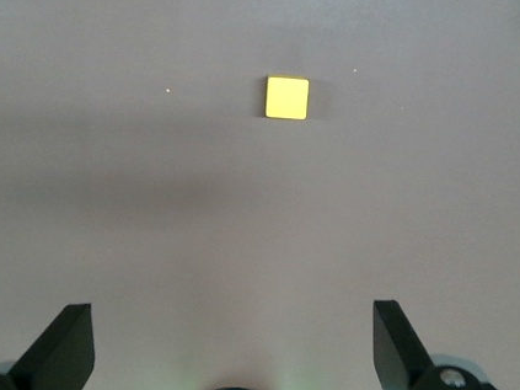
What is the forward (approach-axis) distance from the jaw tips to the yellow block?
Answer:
Around 43.4 cm to go.
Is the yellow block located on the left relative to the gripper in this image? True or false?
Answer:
false
